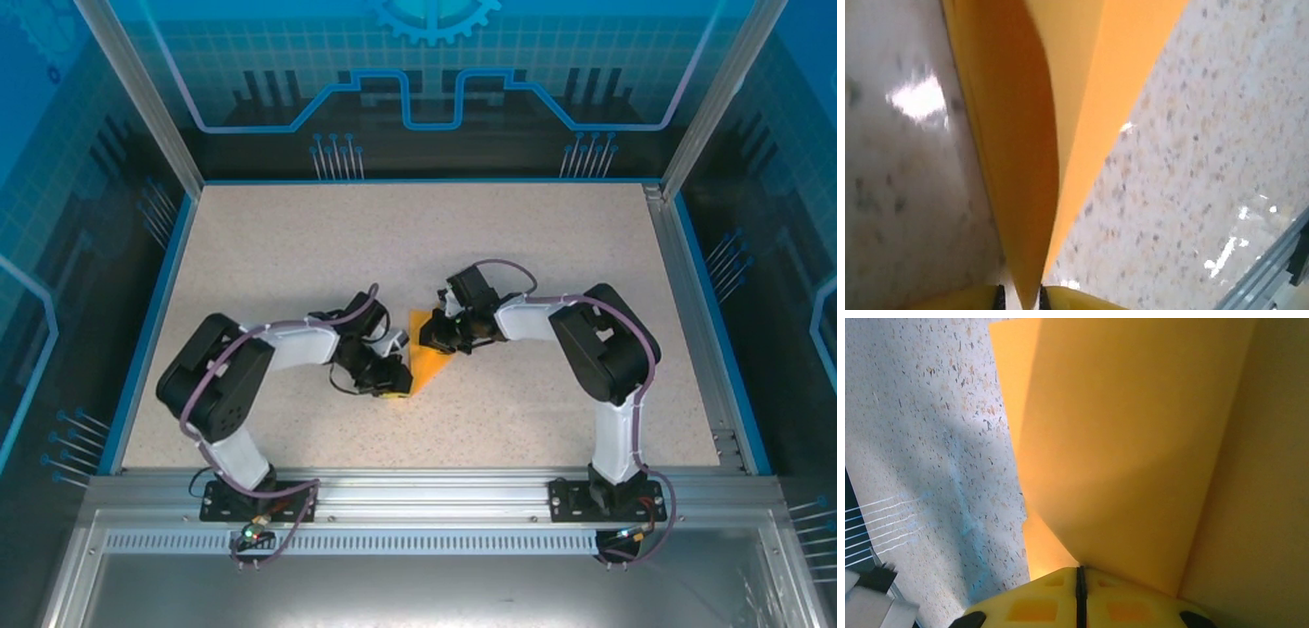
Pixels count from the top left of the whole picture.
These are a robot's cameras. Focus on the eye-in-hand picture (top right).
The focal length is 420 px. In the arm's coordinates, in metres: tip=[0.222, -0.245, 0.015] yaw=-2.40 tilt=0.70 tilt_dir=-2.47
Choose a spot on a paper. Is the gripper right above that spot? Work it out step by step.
Paper: at (1038, 53)
Going straight down, the gripper lands at: (1017, 302)
Offset right in the picture ≈ 0.005 m
Offset up in the picture ≈ 0.055 m
Picture right, in the arm's axes = (cos(yaw), sin(yaw)) = (cos(-2.40), sin(-2.40)) = (-0.737, -0.675)
Picture up, in the arm's axes = (-sin(yaw), cos(yaw)) = (0.675, -0.737)
Move = offset right × picture right + offset up × picture up = 0.005 × (-0.737, -0.675) + 0.055 × (0.675, -0.737) = (0.033, -0.044) m
New position = tip + move = (0.222, -0.245) + (0.033, -0.044) = (0.255, -0.289) m
Length of the move = √(0.033² + (-0.044)²) = 0.055 m
Lined up (within 0.02 m)? 0.055 ≥ 0.02, so no
